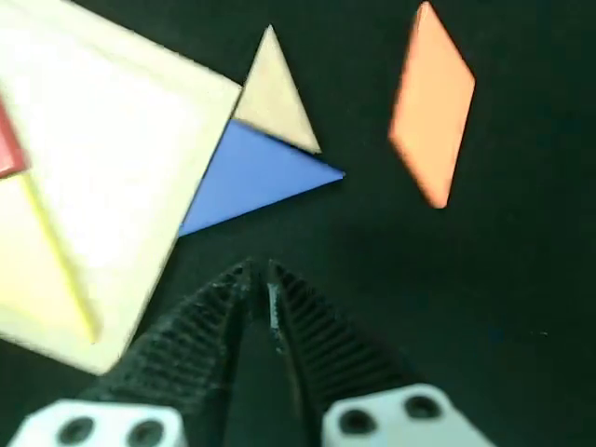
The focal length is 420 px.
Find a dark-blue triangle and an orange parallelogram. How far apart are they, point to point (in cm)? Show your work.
Dark-blue triangle: pixel (255, 177), depth ≈ 16.1 cm
Orange parallelogram: pixel (432, 104), depth ≈ 16.5 cm
Difference across the image ≈ 7.4 cm
Depth difference = 16.5 - 16.1 = 0.4 cm
Distance = √(difference across the image² + depth difference²) = √(7.4² + 0.4²) = 7.4 cm
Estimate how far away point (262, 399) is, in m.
0.184
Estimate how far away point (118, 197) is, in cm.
16.7
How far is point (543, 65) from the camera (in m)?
0.167
